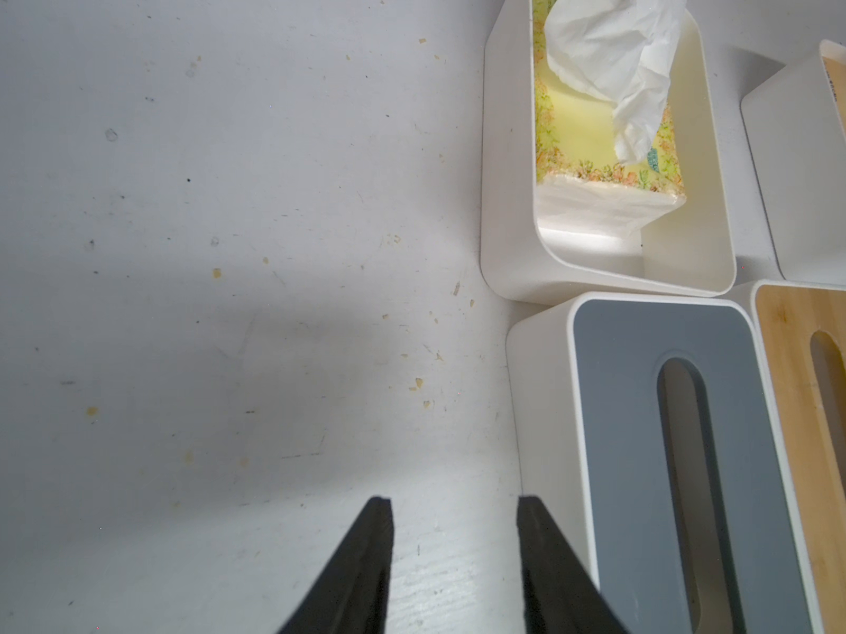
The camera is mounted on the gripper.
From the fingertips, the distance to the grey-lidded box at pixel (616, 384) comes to 8.7 centimeters.
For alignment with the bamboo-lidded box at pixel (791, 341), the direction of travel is right.
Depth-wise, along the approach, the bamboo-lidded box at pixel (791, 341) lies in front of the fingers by 10.7 centimeters.
